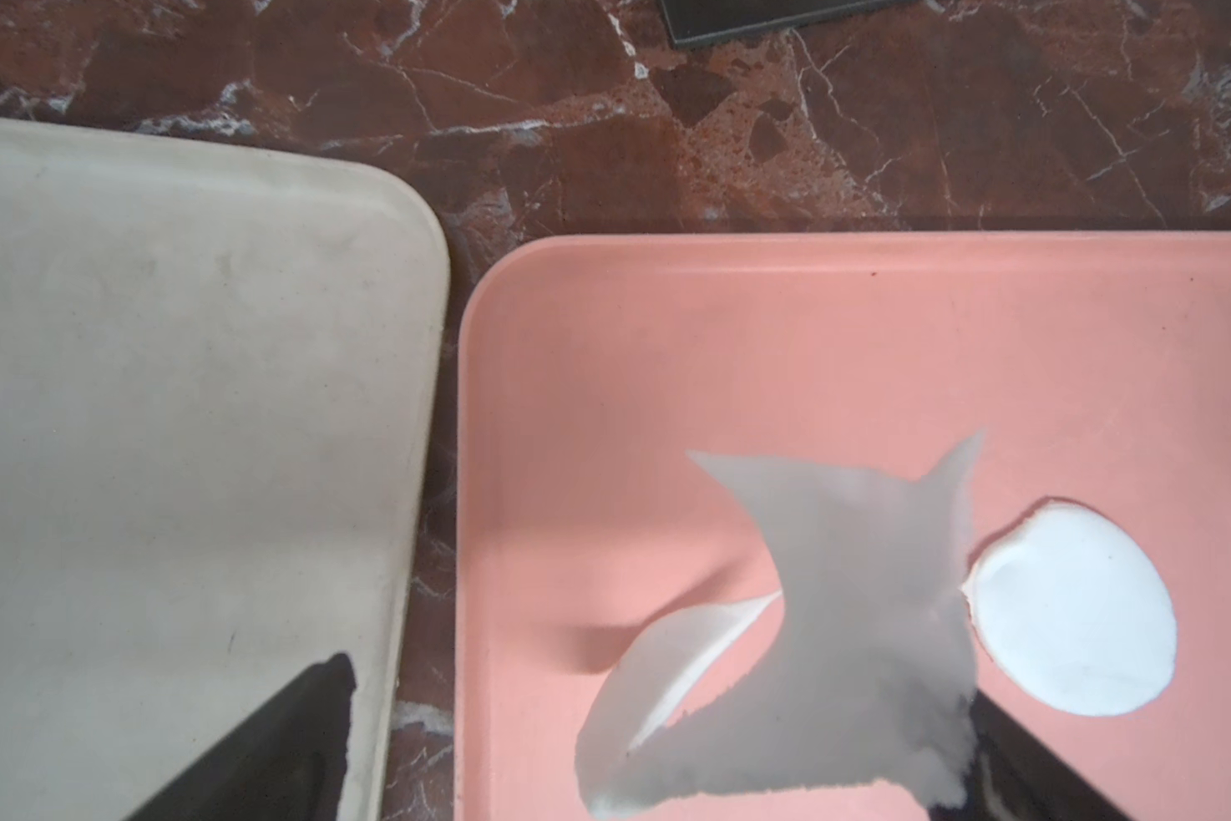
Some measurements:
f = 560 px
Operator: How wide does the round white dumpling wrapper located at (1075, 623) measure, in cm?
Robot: That'd be about 6.3 centimeters.
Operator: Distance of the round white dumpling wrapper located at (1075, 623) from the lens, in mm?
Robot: Looks like 185 millimeters.
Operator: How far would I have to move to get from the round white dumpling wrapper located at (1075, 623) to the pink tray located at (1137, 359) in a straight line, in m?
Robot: Best guess: 0.093 meters.
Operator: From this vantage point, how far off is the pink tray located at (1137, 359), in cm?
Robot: I'd estimate 20.5 centimeters.
